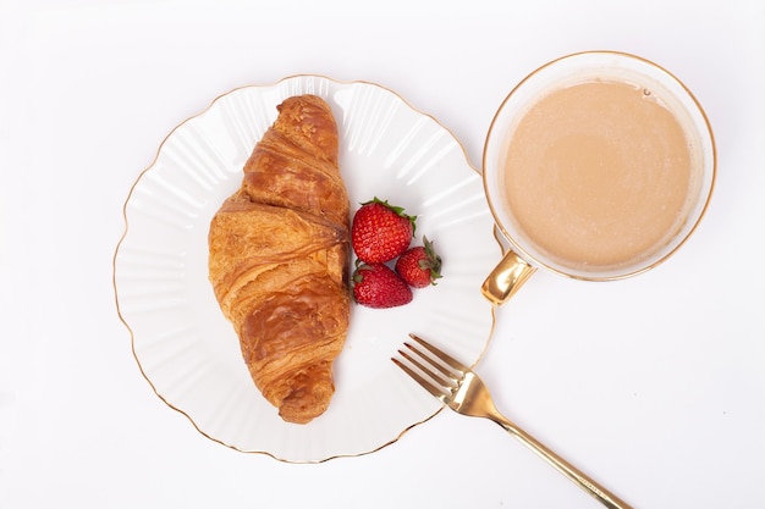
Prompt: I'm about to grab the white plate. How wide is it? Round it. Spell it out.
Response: Nineteen centimetres.

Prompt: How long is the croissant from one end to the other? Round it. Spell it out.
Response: Fifteen centimetres.

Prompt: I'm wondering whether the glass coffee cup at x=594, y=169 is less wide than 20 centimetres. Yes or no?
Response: Yes.

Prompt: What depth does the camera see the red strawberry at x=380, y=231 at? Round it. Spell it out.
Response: Forty-nine centimetres.

